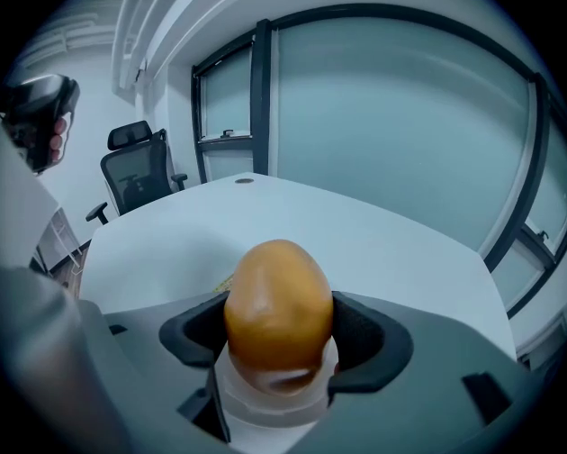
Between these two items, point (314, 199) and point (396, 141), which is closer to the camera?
point (314, 199)

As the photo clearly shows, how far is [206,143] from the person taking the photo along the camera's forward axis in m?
1.16

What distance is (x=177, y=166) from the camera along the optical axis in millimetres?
1171

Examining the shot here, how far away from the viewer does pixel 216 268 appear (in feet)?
0.60

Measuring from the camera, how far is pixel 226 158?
1.16 meters

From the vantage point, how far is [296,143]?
0.81 m

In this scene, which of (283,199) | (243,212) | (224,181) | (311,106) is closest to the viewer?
(243,212)

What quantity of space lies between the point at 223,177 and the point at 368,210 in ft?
4.52

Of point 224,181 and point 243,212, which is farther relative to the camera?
point 224,181

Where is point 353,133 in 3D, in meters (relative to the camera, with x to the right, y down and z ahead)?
(0.380, -0.508, 0.607)

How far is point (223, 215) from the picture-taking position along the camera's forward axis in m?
0.29

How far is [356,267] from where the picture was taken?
0.610ft

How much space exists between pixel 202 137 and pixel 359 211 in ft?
5.51

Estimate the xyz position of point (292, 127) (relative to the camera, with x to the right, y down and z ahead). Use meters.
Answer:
(0.061, -0.642, 0.761)

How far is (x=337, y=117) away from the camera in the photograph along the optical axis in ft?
1.98

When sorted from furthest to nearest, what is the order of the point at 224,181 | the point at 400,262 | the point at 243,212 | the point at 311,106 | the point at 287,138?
the point at 287,138 > the point at 311,106 > the point at 224,181 > the point at 243,212 > the point at 400,262

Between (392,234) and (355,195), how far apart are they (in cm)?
60.1

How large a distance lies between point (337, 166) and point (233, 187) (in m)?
0.63

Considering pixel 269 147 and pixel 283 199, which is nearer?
pixel 283 199

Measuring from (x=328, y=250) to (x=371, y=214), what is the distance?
0.19 meters

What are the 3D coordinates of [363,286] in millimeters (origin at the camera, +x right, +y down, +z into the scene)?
(107, 81, 160)

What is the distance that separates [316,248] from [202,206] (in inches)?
11.62

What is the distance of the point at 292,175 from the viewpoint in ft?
3.10
